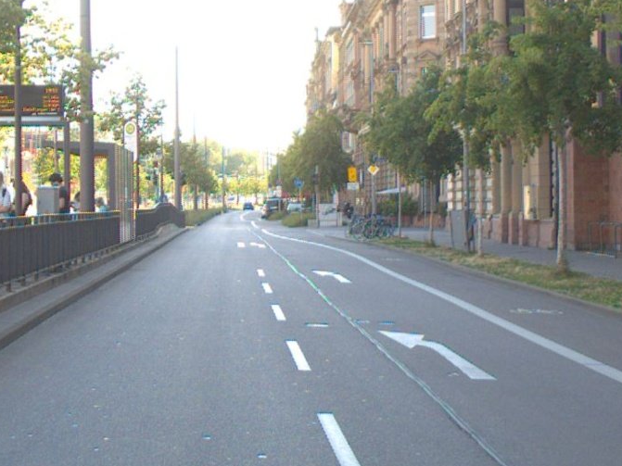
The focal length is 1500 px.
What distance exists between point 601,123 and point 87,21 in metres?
12.3

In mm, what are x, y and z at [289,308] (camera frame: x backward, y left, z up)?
(-22198, 328, -1060)

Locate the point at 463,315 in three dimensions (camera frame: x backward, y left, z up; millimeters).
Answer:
(-21952, -2211, -1135)

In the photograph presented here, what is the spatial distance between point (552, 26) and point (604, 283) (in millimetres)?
5635

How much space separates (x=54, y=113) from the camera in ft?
94.5

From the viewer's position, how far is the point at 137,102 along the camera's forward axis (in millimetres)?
51796

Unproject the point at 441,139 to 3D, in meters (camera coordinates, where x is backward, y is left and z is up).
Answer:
(-49.80, -4.32, 2.97)

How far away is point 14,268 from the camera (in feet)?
66.9

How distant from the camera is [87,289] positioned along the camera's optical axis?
79.6 feet

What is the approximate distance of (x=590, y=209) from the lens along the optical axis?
4359 cm

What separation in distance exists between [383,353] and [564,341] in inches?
115

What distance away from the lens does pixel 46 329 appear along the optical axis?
58.3 feet

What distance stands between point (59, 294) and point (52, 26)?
1032 centimetres

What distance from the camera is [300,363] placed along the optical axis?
48.5 feet

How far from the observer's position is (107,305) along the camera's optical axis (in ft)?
72.4

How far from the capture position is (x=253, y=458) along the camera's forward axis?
925 cm
